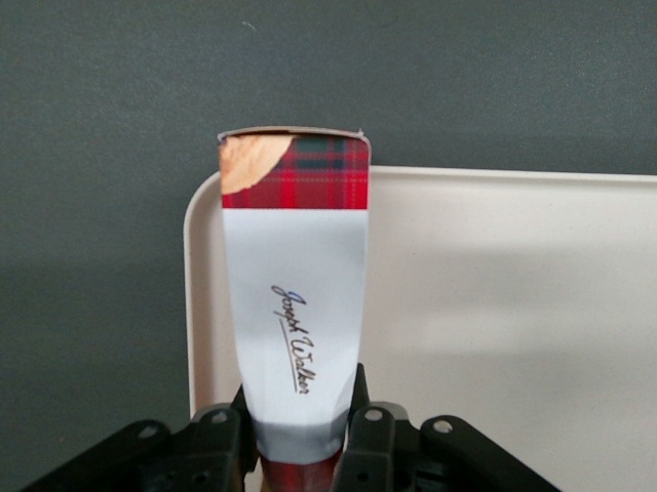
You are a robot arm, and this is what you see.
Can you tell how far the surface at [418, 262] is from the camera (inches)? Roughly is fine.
8
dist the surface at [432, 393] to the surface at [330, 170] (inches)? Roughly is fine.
7
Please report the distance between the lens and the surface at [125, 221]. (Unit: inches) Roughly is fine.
8
